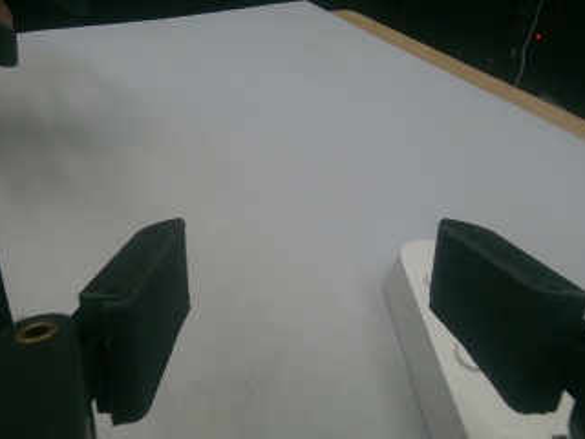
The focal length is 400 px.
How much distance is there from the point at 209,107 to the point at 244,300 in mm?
219

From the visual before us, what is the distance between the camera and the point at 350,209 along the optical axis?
0.962 ft

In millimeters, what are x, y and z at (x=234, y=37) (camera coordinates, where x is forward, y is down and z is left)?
(502, -232, 74)

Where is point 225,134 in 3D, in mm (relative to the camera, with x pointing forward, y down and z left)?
(343, -74, 58)

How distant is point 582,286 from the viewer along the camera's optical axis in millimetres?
268

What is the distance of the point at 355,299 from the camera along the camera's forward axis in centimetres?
23.7

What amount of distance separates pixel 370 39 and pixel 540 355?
549mm

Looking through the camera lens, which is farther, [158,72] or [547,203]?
[158,72]

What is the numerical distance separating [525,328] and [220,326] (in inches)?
6.41

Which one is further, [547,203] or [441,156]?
[441,156]

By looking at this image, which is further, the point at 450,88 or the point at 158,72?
the point at 450,88

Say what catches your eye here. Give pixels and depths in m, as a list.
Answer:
- strip (439, 392): 0.180 m

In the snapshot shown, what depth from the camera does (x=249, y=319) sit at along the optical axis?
218 millimetres

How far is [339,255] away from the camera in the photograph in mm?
261

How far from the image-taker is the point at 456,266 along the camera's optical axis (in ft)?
0.315

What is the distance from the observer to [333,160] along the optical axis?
0.336 m

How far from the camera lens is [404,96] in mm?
436

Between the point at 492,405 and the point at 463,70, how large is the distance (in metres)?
0.454
